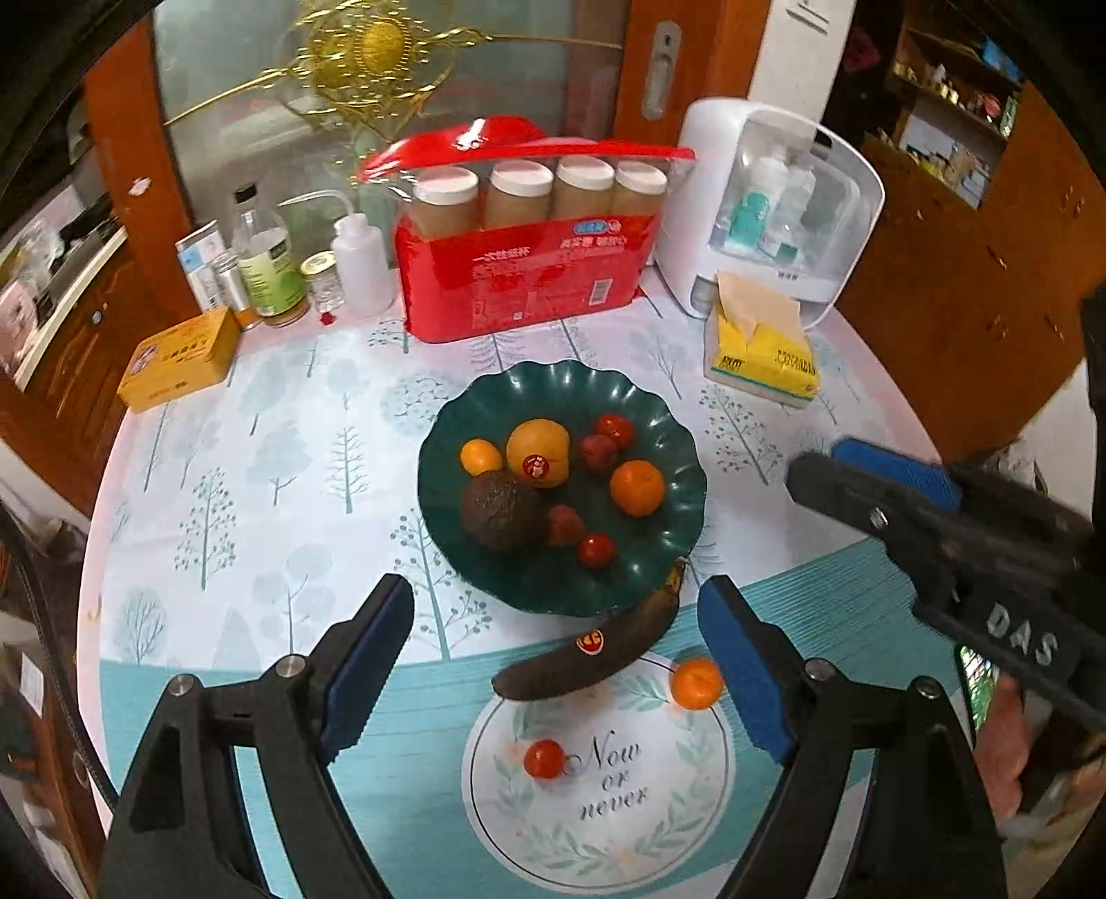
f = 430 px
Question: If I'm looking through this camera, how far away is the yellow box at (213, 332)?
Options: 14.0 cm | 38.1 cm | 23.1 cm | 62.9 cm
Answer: 38.1 cm

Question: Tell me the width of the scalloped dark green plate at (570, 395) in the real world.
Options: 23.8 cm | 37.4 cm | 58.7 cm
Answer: 23.8 cm

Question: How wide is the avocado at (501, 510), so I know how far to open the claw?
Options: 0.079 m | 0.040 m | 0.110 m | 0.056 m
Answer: 0.056 m

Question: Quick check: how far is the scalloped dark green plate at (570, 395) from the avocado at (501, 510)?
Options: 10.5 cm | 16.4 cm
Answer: 16.4 cm

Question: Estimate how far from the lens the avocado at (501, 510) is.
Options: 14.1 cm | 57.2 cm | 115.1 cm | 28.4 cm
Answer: 28.4 cm

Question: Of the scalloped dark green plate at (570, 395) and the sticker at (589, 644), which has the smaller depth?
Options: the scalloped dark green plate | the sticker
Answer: the sticker

